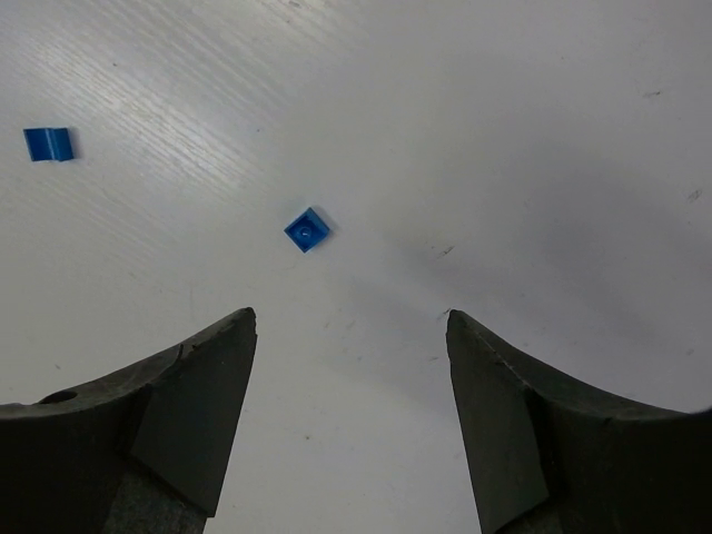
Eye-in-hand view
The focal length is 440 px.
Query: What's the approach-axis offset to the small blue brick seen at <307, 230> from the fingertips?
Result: 0.074 m
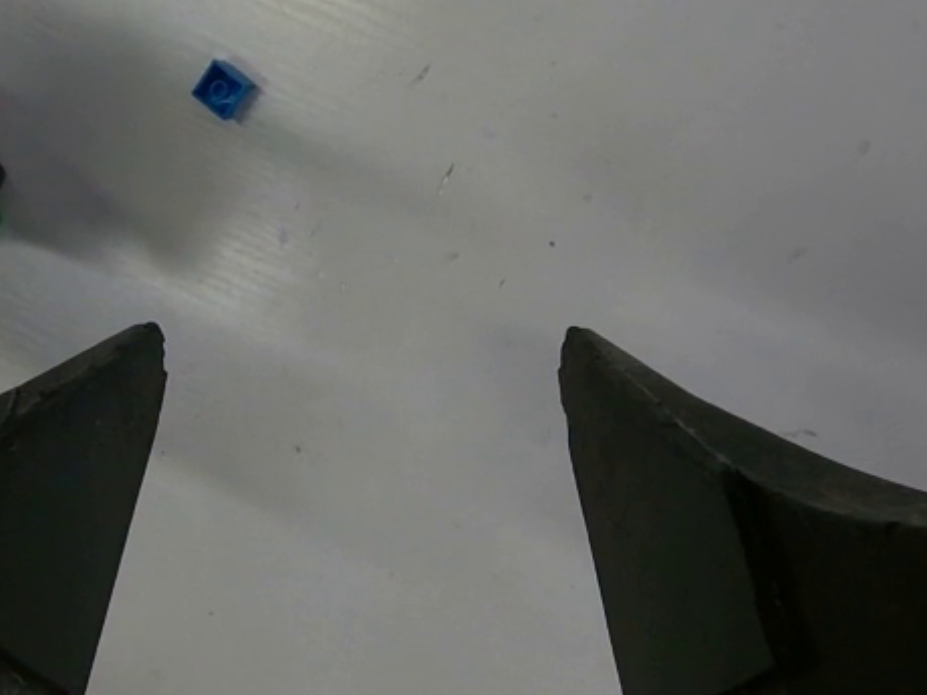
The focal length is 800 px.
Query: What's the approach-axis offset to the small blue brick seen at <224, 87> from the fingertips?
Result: 0.145 m
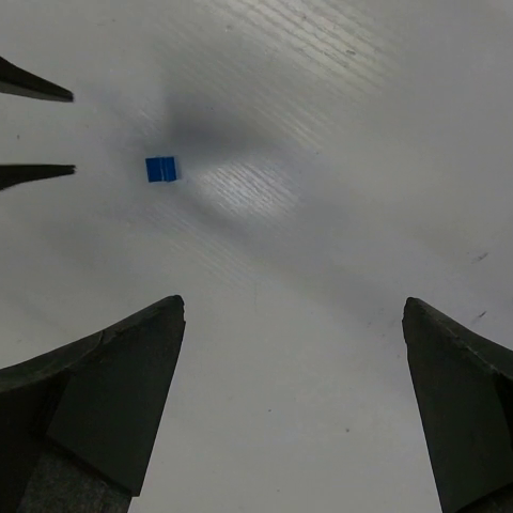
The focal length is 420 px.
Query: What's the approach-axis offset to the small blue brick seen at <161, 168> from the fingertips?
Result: 0.138 m
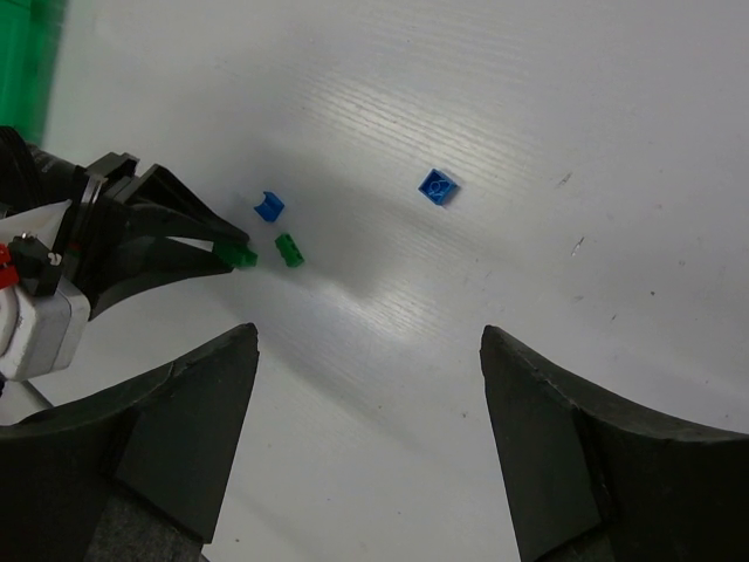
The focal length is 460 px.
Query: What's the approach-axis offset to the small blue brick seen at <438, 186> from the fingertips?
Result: 0.139 m
